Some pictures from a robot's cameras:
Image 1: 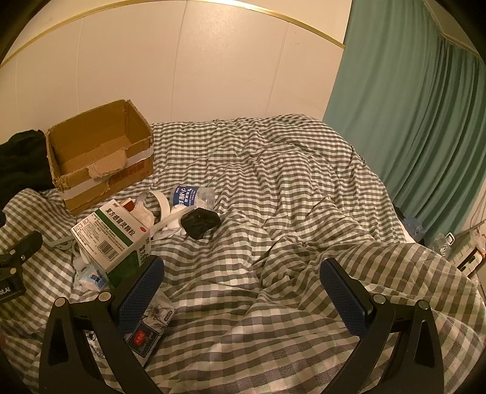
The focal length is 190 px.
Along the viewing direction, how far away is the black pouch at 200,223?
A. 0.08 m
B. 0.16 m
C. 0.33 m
C
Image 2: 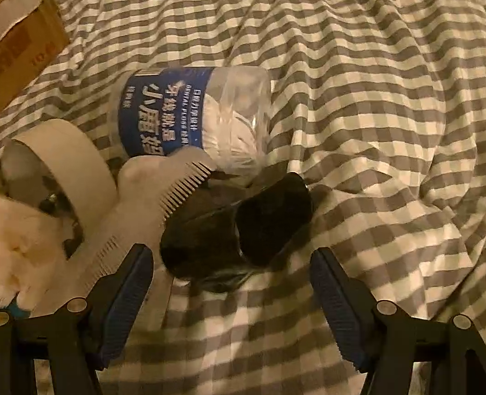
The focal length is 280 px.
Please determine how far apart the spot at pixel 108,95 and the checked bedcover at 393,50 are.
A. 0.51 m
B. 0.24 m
B
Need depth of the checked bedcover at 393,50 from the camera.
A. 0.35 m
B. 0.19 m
B
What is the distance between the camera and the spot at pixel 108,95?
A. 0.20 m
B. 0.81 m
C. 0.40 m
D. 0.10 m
A
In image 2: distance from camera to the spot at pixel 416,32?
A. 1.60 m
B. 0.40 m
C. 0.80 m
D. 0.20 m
D
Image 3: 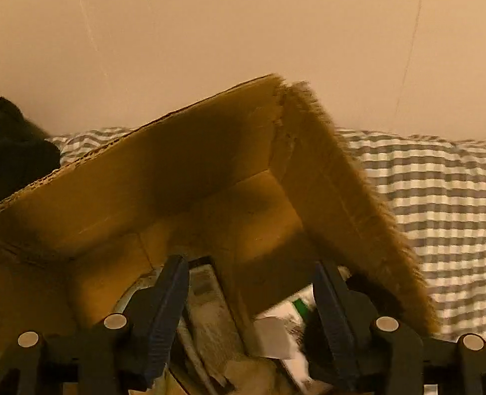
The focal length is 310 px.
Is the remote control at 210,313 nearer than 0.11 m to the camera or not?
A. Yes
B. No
B
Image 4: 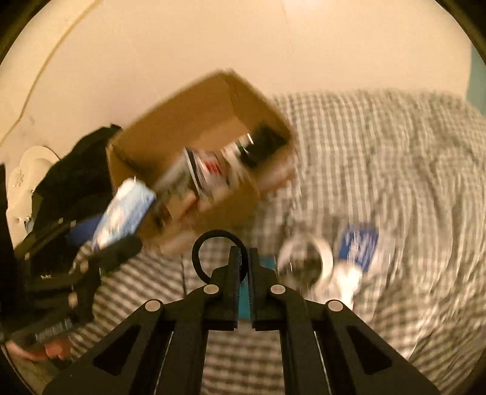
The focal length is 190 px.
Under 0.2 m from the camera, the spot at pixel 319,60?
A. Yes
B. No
B
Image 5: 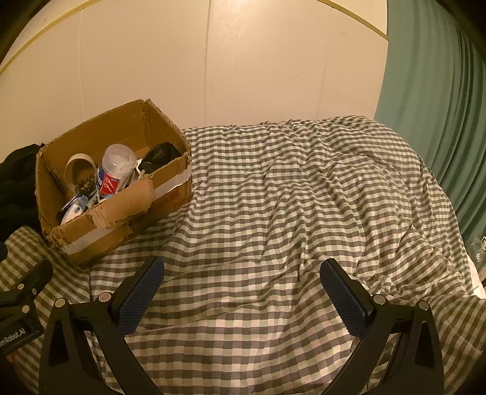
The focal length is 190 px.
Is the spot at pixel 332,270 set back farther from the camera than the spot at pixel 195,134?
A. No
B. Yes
A
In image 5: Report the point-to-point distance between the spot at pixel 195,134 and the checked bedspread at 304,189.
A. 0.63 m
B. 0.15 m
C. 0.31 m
C
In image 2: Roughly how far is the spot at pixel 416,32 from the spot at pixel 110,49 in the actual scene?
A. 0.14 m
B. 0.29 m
B
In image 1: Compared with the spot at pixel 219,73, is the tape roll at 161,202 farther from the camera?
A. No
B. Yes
A
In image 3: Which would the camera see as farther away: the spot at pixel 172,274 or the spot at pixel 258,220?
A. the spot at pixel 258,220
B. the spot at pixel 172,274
A
